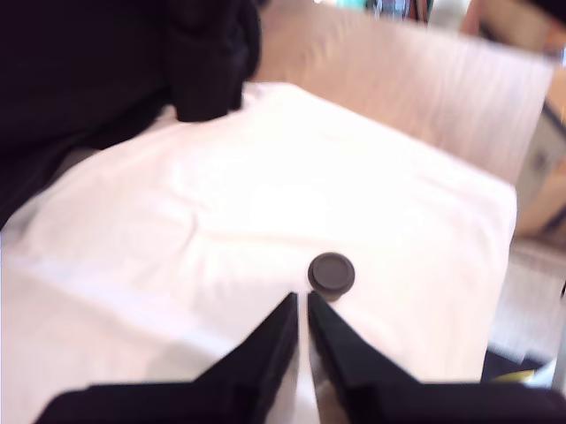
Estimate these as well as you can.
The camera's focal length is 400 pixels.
### Give the pixel coordinates of the dark fabric.
98,71

### The point at 110,238 is how far from the white cloth at pixel 220,221 (cm)?
9.8 centimeters

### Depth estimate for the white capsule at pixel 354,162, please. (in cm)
Can't see any white capsule

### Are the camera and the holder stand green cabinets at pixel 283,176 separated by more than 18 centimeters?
Not found

### Where in the image do you see the grey coffee capsule, and how far from the camera (in cm)?
332,274, 31.6 centimeters

